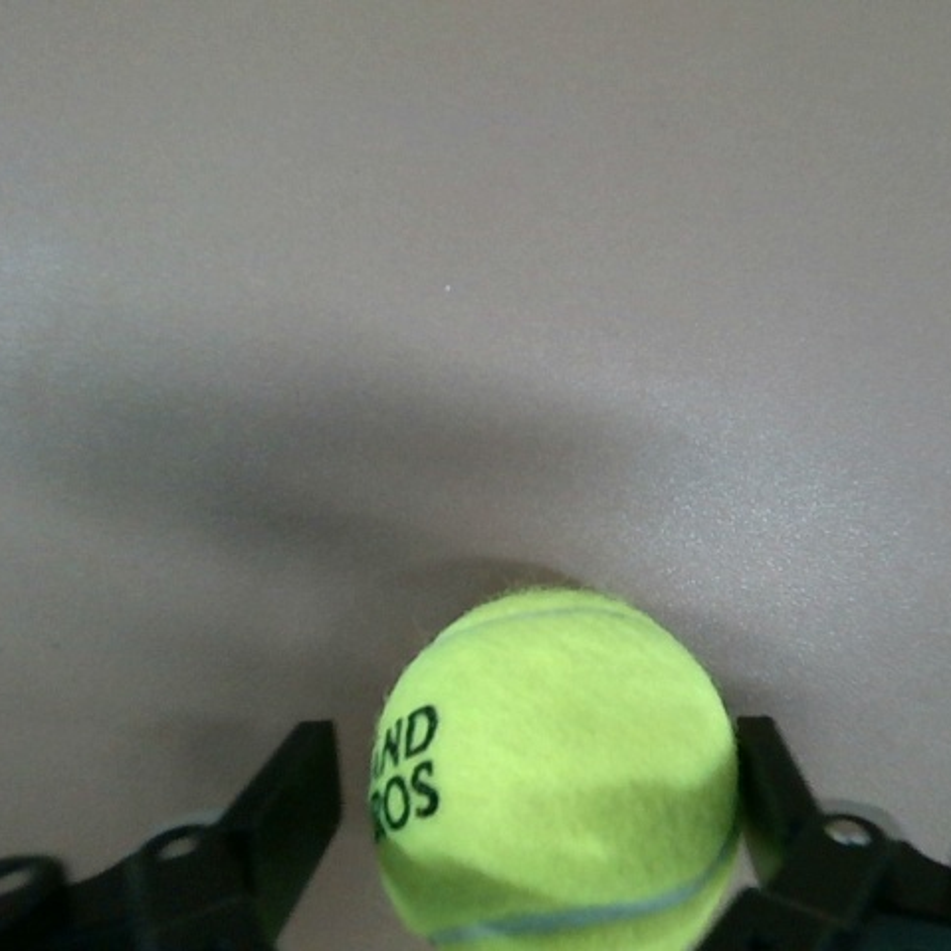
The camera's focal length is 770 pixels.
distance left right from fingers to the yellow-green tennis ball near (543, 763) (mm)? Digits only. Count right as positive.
4

